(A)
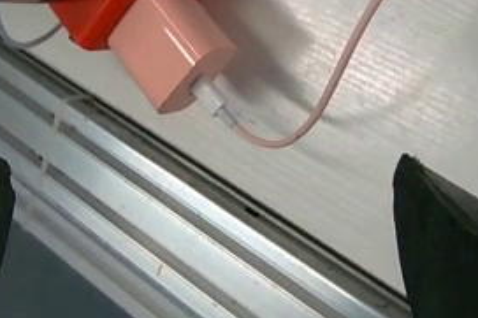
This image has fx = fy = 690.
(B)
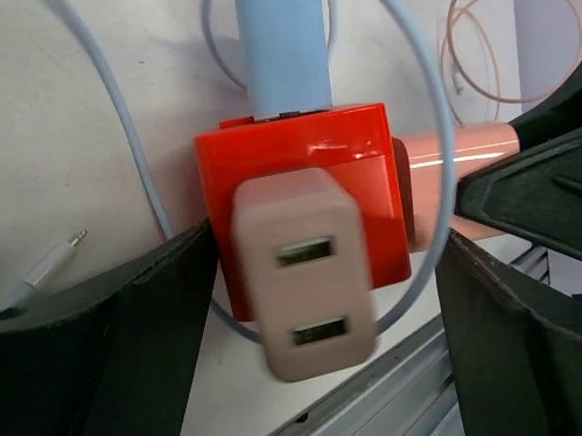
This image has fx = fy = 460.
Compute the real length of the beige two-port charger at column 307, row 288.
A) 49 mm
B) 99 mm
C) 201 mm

A

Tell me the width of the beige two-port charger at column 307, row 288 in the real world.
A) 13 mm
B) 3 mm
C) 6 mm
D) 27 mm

D

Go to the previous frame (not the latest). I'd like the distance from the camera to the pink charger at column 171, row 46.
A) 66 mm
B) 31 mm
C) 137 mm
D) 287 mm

D

